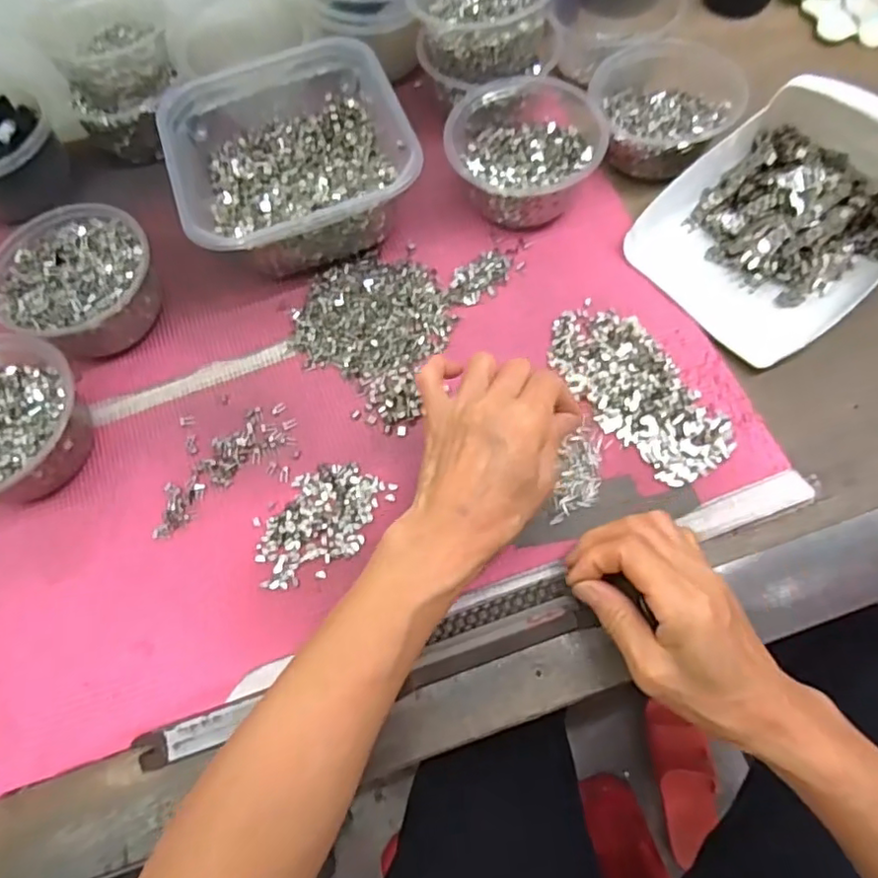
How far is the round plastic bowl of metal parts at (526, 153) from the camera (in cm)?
47.1
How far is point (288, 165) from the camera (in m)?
0.440
